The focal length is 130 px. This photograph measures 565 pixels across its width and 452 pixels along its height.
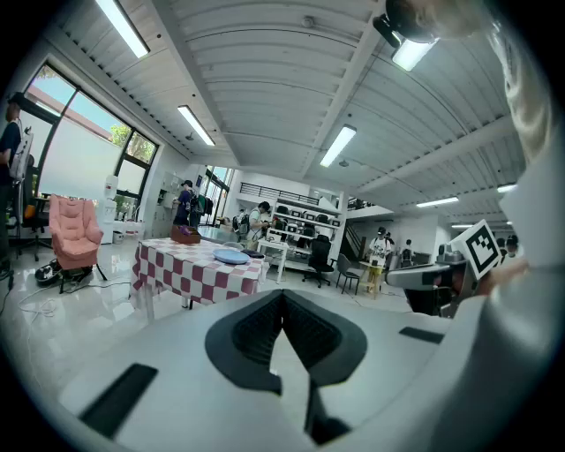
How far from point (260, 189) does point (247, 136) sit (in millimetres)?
2637

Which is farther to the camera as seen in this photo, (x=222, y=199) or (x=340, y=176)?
(x=222, y=199)

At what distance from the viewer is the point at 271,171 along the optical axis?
156.71 inches

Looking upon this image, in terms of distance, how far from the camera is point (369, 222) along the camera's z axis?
5.635 metres

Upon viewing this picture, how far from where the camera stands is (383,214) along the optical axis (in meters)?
4.714

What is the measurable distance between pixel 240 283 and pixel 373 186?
414.7 cm

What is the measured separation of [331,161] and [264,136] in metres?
1.522

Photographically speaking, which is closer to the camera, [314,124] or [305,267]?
[314,124]

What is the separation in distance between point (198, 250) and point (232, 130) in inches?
111.42

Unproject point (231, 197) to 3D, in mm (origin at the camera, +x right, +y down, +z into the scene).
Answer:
(-2040, -1148, 5221)

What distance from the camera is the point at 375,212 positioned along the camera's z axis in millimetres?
4827

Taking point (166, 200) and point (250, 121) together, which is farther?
point (166, 200)

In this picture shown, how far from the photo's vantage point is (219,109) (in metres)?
1.829

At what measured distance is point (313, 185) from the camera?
4.058m

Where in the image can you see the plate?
(232,257)

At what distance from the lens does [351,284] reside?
10.270 ft

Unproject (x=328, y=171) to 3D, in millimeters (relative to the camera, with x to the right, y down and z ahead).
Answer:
(1375, -1547, 3565)

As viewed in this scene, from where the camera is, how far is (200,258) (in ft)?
2.363
